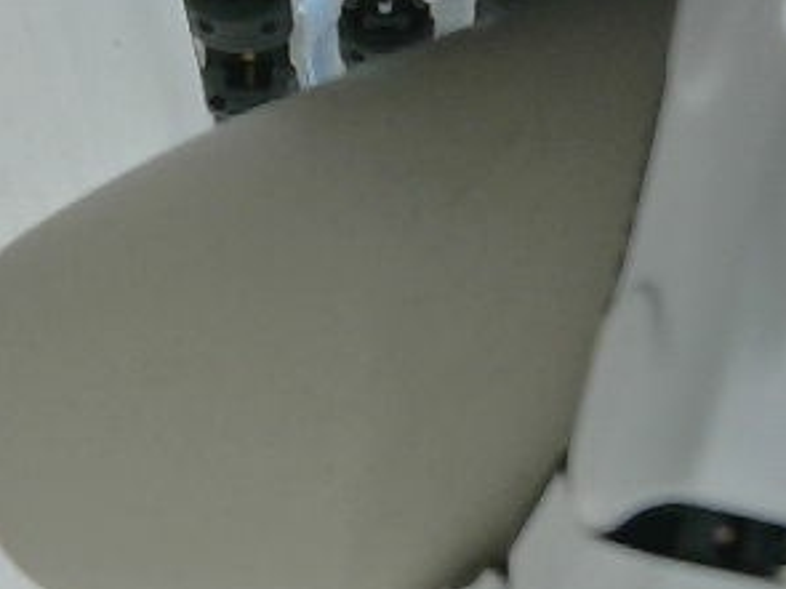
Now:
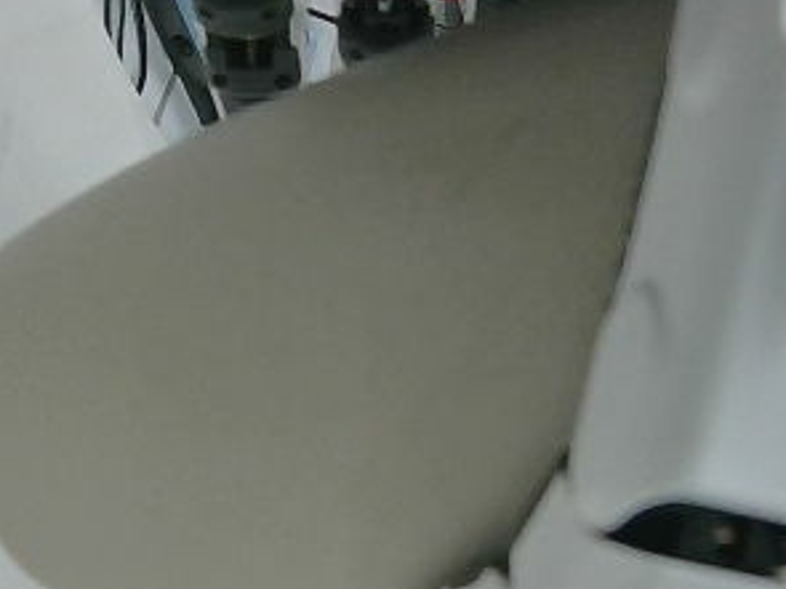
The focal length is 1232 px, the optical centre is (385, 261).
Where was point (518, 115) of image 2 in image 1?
moved
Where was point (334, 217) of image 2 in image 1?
moved
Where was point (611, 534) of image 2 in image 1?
on the gripper
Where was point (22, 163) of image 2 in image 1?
out of view
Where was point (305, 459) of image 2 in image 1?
moved
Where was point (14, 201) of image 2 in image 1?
out of view
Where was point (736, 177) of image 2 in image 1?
moved
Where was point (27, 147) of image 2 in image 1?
out of view
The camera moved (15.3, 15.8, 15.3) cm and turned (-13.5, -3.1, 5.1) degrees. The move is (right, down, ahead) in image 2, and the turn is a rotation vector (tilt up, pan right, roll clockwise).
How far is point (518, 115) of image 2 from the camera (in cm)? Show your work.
In image 1: it moved, so can't triangulate
Estimated depth ~ 10.8 cm
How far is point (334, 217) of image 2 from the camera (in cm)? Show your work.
In image 1: it moved, so can't triangulate
Estimated depth ~ 11.5 cm
